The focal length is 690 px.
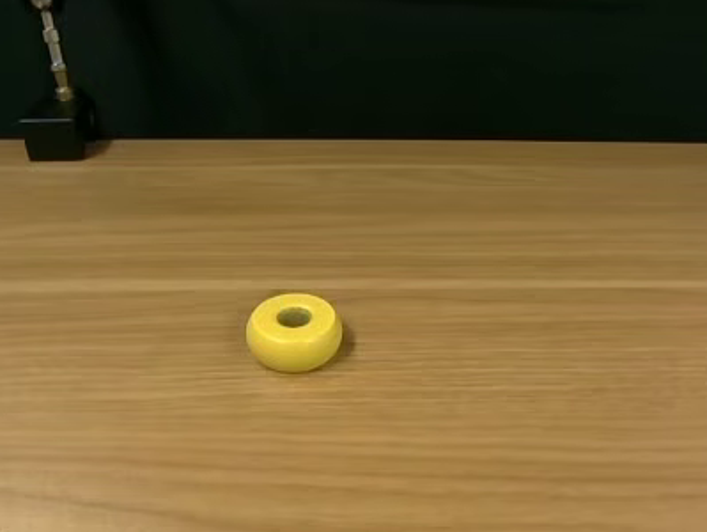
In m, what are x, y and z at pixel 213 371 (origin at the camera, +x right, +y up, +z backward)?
(-0.071, -0.054, -0.347)

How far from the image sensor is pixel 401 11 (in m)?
0.655

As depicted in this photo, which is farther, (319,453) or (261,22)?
(261,22)

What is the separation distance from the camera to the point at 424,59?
0.673 meters

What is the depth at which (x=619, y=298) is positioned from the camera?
0.408 meters

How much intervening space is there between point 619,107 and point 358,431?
1.661 ft

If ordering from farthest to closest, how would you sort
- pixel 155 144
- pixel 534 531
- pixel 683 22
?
pixel 683 22 > pixel 155 144 > pixel 534 531

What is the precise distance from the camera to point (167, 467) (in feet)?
0.959

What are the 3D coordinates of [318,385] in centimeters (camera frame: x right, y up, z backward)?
(-1.8, -6.0, -33.8)

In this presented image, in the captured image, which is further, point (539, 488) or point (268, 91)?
point (268, 91)

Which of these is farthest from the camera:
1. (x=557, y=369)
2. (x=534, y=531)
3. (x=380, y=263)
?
(x=380, y=263)

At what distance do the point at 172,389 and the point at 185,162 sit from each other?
280 mm

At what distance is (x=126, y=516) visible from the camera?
0.883 ft

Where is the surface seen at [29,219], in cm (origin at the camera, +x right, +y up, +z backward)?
(-22.8, 3.3, -48.6)

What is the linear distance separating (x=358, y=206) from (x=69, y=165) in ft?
0.793

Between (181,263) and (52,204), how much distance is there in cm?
13.5

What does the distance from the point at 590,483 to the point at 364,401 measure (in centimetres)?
10.9

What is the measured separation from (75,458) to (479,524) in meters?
0.177

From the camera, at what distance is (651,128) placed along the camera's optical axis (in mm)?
691

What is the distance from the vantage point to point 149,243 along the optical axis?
1.497 ft

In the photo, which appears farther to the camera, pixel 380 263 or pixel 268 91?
pixel 268 91

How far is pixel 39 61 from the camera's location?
0.687 meters

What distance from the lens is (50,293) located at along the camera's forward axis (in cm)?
40.7
